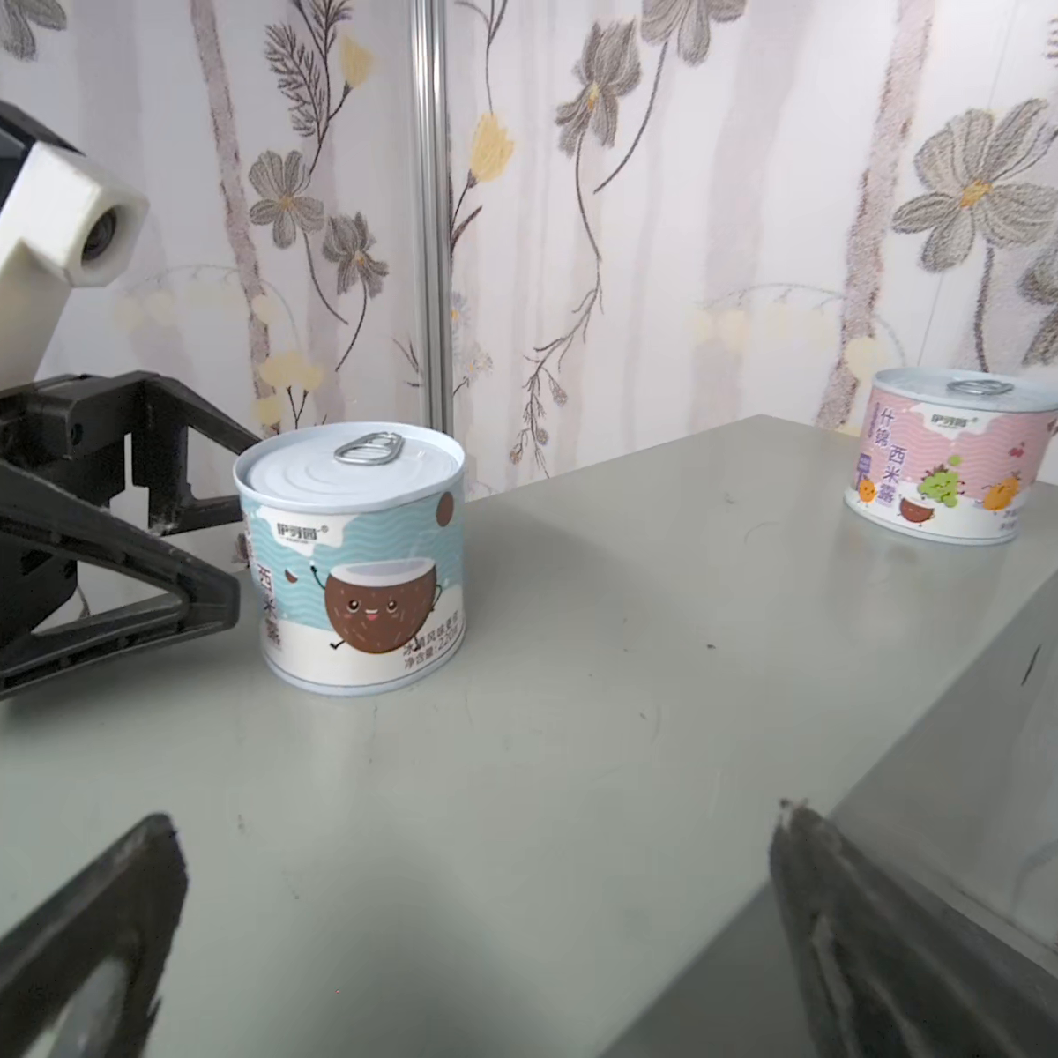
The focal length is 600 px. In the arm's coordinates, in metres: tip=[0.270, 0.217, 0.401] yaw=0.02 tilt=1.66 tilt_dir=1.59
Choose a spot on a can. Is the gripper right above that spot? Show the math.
Can: at (351, 494)
Spot straight below the gripper: (470, 1038)
Offset right in the image ≈ -0.036 m
Offset up in the image ≈ 0.099 m
Image right, in the arm's axes = (cos(yaw), sin(yaw)) = (cos(0.02), sin(0.02)) = (1.000, 0.020)
Image up, in the arm's axes = (-sin(yaw), cos(yaw)) = (-0.020, 1.000)
Move = offset right × image right + offset up × image up = -0.036 × (1.000, 0.020) + 0.099 × (-0.020, 1.000) = (-0.038, 0.098) m
Target = tip + move = (0.270, 0.217) + (-0.038, 0.098) = (0.232, 0.315) m
Length of the move = √((-0.038)² + 0.098²) = 0.105 m
Lined up (within 0.02 m)? 0.105 ≥ 0.02, so no
